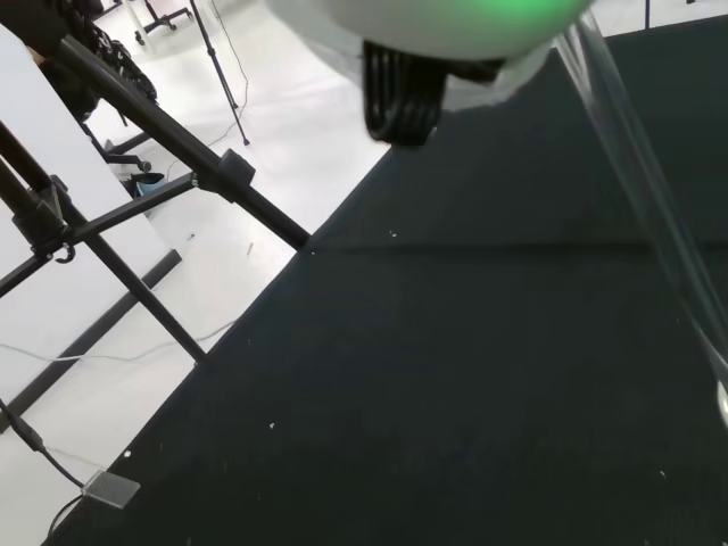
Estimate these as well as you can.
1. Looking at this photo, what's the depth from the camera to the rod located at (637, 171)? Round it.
49 cm
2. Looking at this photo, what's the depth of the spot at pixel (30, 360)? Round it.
207 cm
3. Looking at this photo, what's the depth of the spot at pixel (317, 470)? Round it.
38 cm
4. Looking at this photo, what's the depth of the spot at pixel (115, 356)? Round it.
212 cm
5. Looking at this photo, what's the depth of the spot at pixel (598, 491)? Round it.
31 cm
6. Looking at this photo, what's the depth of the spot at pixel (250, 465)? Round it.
41 cm
